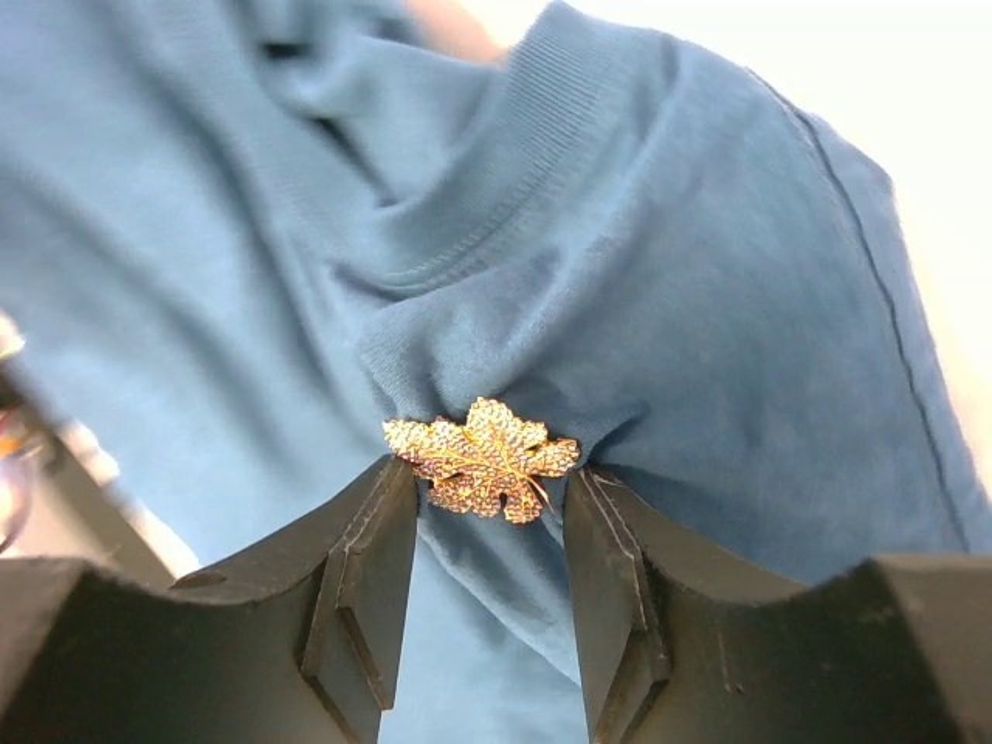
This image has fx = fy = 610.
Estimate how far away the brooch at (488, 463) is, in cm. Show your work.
Real size ≈ 3.9 cm
Endpoints: (404, 420), (546, 493)
Size in pixels = √((546 - 404)² + (493 - 420)²) = 160 px
Distance from the camera = focal length · real size / size in pixels = 610 · 3.9 / 160 = 14.9 cm
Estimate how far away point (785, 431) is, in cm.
13.4
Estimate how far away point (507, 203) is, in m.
0.14
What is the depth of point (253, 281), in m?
0.20
